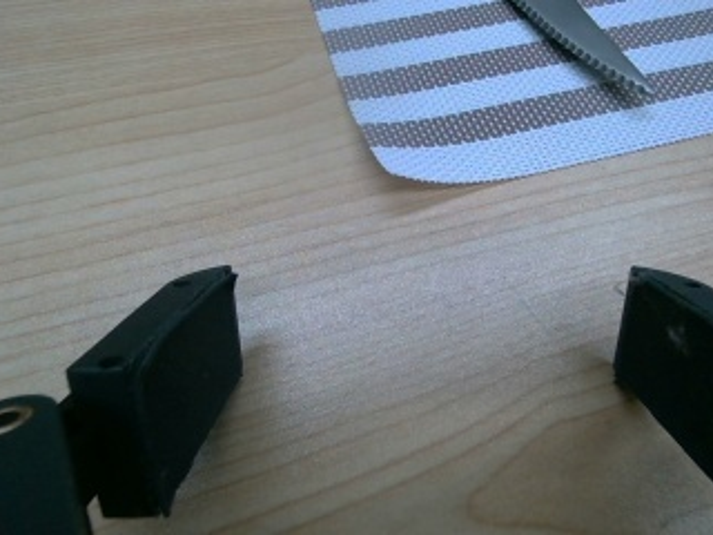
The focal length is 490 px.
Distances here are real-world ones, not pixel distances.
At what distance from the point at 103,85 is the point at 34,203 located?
4.3 centimetres

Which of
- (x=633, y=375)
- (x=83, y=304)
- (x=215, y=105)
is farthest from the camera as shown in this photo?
(x=215, y=105)

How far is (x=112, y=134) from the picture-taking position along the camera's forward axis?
137 millimetres

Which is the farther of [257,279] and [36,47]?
[36,47]

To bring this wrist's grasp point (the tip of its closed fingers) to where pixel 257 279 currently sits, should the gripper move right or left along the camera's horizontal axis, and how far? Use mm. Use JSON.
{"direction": "left", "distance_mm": 38}

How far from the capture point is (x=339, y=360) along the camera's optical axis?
104 millimetres

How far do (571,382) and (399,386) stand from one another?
3.6cm

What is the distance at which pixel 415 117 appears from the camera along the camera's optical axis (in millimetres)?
134

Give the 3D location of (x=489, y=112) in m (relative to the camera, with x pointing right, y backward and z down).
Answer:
(0.038, -0.135, -0.044)

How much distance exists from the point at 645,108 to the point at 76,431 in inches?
6.02

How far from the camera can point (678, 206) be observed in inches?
4.66

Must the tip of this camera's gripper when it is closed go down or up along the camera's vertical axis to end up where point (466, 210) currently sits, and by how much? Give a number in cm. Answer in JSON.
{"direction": "up", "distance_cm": 2.2}

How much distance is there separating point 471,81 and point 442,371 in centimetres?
8.7

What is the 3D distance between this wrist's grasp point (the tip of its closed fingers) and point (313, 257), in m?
0.028

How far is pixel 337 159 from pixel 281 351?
0.054 metres

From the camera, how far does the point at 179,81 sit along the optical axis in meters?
0.146

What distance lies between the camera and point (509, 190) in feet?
0.402

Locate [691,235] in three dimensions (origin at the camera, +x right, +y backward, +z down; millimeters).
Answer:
(83, -114, -8)

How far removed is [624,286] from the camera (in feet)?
0.358

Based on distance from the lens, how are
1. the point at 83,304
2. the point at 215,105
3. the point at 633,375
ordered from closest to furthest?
the point at 633,375 < the point at 83,304 < the point at 215,105

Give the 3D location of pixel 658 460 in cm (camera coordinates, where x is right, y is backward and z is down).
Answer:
(5.9, -9.1, 3.8)

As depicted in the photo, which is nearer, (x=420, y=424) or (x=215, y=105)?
(x=420, y=424)

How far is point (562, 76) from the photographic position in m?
0.140

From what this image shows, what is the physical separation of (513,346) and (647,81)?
0.294 ft

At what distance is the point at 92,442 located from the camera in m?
0.063

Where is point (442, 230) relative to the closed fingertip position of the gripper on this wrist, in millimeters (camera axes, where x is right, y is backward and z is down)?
(5, -5, -17)
